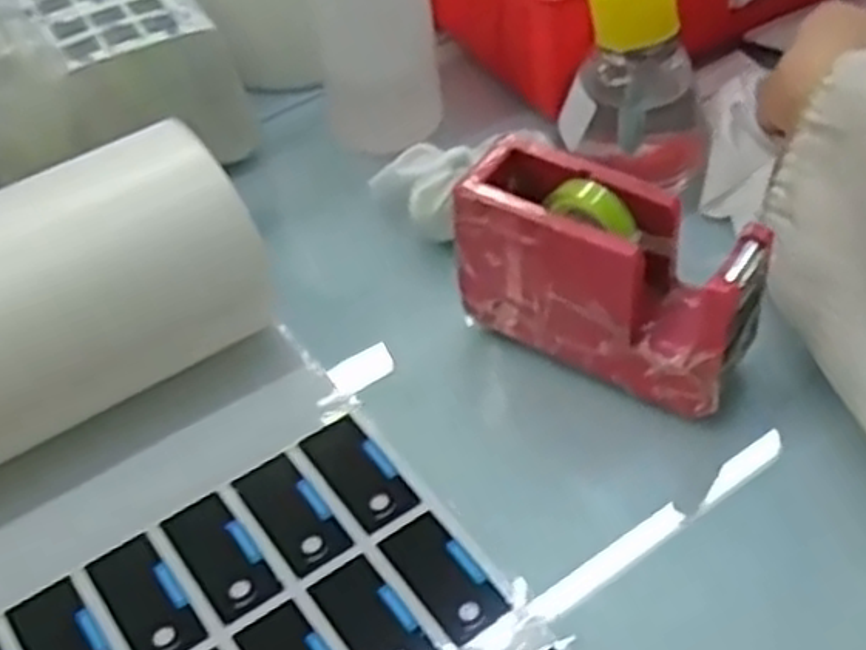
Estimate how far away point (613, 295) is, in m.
0.408
